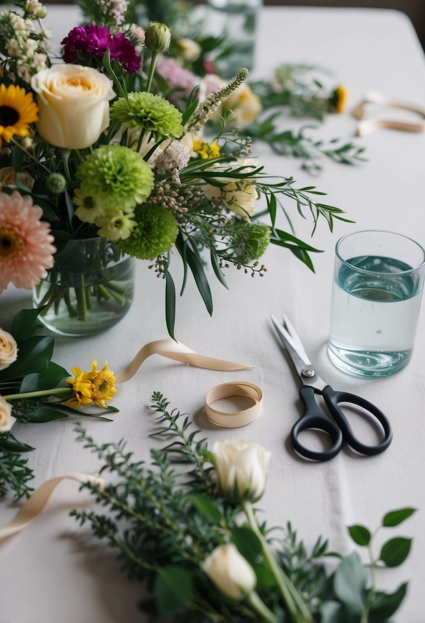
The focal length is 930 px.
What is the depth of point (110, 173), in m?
0.729
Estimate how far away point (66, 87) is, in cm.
72.3
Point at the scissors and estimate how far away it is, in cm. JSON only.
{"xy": [330, 401], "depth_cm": 79.8}
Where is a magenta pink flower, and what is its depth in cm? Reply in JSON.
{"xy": [98, 46], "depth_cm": 79.1}
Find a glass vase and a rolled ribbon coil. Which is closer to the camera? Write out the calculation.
Glass vase: at (85, 288), depth ~ 87.8 cm
Rolled ribbon coil: at (239, 415), depth ~ 79.0 cm
Compare the depths: 79.0 < 87.8
Answer: rolled ribbon coil
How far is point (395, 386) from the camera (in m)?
0.838
